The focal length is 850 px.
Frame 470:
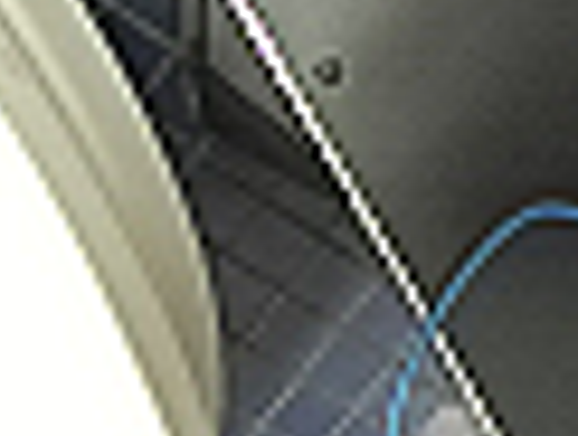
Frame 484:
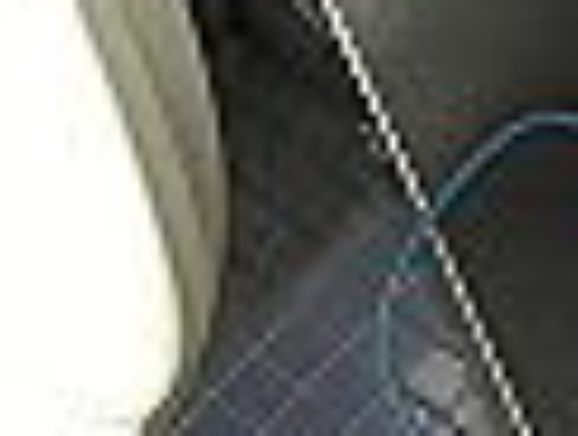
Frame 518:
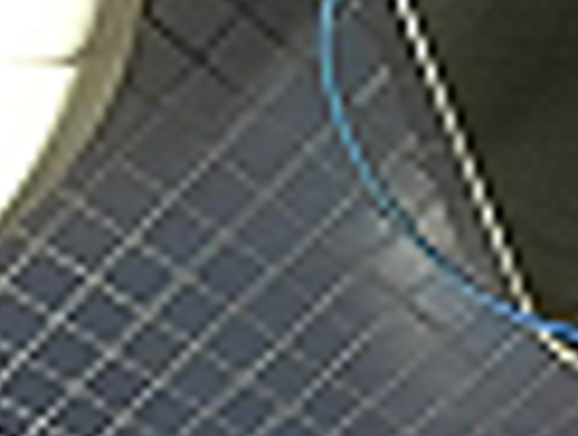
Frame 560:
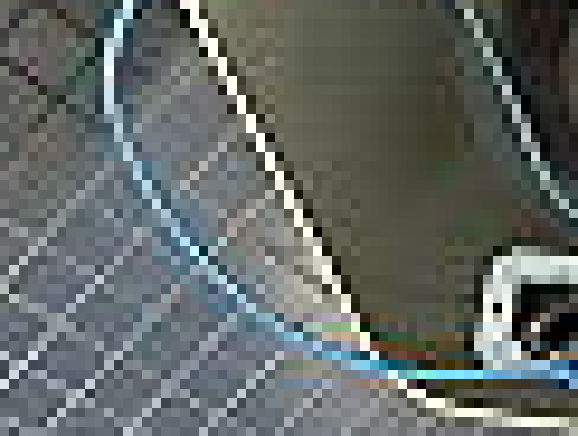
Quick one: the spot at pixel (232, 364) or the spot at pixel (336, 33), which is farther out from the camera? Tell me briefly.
The spot at pixel (232, 364) is the farther one.
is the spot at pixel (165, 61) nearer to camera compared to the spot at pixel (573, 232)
no
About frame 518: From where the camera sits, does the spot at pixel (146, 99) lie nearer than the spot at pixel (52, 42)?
no
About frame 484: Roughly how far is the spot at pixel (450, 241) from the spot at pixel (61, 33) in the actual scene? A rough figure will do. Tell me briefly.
approx 7 inches
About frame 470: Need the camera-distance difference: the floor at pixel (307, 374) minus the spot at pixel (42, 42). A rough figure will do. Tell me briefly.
That's about 19 inches.
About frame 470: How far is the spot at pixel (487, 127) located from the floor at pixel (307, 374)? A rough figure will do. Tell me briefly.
Roughly 16 inches.
